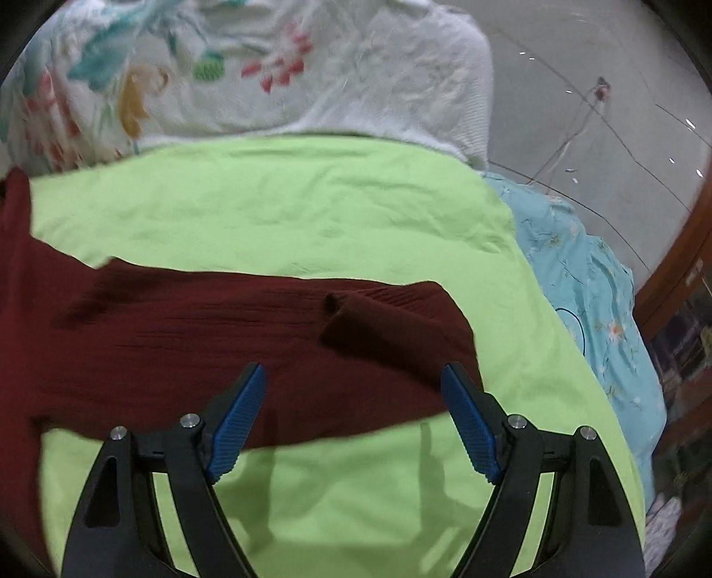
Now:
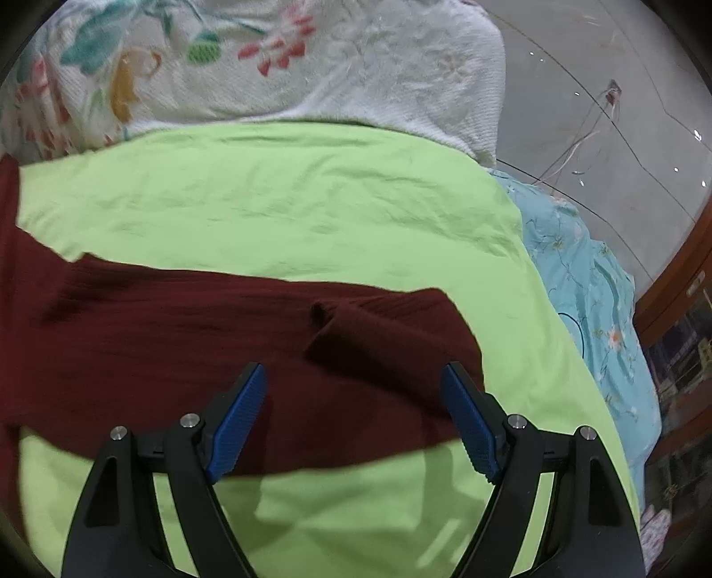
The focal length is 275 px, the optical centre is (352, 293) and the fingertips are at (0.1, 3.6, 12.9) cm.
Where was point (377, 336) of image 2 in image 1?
[382, 320]
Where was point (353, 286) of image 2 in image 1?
[359, 281]
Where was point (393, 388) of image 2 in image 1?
[399, 365]
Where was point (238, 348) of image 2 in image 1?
[259, 336]
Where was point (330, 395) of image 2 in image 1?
[341, 374]
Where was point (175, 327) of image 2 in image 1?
[202, 320]
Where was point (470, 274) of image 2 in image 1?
[464, 270]
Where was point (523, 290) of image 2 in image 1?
[516, 283]
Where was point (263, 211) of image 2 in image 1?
[274, 218]
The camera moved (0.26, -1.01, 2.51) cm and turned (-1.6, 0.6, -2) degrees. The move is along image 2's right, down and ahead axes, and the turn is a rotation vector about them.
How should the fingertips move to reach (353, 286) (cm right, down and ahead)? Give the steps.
Same point in image 1: (359, 281)
Lens distortion: small
Corrected for the turn = (359, 281) rotated by (1.6, -0.6, 2) degrees = (357, 274)
Shift in y = 274 - 286 = -12 px
Pixels from centre = 274 - 293 = -19 px
Depth = (focal length * move down - pixels from centre * move ahead) / shift = (275 * (-1.01) - (-19) * 2.51) / (-12) = (-277.75 - (-47.69)) / (-12) = -230.06 / (-12) = 19.2 cm
Right of the camera = (x - centre x) * depth / focal length = (353 - 352) * 19.2 / 275 = 0.1 cm
Down from the camera = (y - centre y) * depth / focal length = (286 - 293) * 19.2 / 275 = -0.5 cm
From the fingertips = (right, down, depth) - fingertips = (0.1, -0.5, 19.2) - (0.1, 3.6, 12.9) = (0.0, -4.1, 6.3) cm
Between the fingers? no
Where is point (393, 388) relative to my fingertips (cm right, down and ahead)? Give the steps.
Same point in image 1: (399, 365)
Lens distortion: too large to triangulate
Depth by eye ~ 14.0 cm
Right of the camera ~ 2.2 cm
Down from the camera ~ 5.1 cm
From the fingertips = (right, down, depth) - fingertips = (2.2, 5.1, 14.0) - (0.1, 3.6, 12.9) = (2.1, 1.5, 1.1) cm
Between the fingers? maybe
